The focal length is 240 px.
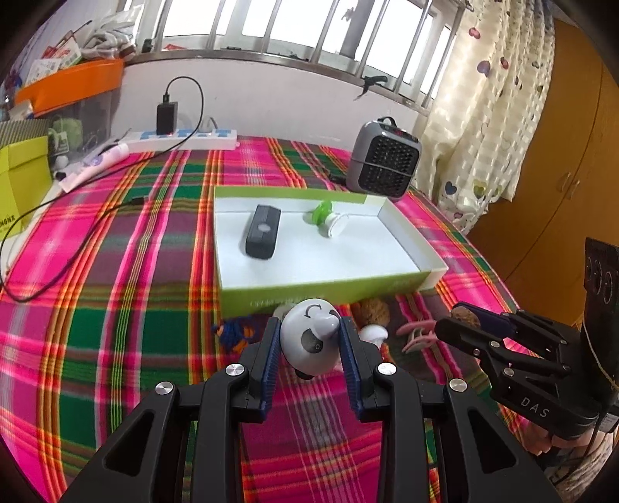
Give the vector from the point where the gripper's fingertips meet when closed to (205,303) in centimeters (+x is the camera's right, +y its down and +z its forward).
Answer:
(-8.3, -0.3, 4.5)

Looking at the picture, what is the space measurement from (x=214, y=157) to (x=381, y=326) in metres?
0.380

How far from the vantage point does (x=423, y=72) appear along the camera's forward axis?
0.568 meters

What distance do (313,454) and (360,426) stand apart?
3.9 centimetres

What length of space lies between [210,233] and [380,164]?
0.906 feet

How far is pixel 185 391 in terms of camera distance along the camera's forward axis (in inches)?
2.62

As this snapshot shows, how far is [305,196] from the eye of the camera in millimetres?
286

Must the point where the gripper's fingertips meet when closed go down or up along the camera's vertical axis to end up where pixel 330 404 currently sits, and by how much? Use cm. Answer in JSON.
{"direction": "down", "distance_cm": 6.4}

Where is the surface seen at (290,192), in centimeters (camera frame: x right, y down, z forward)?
(-2.3, -8.4, 27.4)

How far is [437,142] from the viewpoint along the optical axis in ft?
2.114

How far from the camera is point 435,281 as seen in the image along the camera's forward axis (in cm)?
25.3

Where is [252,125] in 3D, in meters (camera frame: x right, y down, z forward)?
(-0.153, -0.367, 0.546)

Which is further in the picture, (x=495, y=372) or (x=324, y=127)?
(x=324, y=127)

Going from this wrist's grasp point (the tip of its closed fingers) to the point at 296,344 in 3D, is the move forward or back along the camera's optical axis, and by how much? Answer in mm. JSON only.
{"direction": "back", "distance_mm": 24}

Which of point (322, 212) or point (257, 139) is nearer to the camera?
point (322, 212)

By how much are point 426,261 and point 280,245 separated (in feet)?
0.583

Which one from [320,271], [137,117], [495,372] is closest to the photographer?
[495,372]

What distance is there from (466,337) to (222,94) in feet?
2.176

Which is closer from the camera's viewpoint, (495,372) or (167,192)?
(495,372)

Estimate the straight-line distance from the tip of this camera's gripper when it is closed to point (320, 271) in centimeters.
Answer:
10.8

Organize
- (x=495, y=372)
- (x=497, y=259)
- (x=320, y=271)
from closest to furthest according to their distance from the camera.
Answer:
(x=495, y=372), (x=320, y=271), (x=497, y=259)

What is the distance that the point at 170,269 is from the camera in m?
0.187

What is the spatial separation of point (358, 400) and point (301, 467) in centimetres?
9.2

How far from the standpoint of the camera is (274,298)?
0.169 meters

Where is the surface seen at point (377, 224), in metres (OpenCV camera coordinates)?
(0.099, -0.057, 0.335)

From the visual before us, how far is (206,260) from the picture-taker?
0.675ft

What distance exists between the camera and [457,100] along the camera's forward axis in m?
0.529
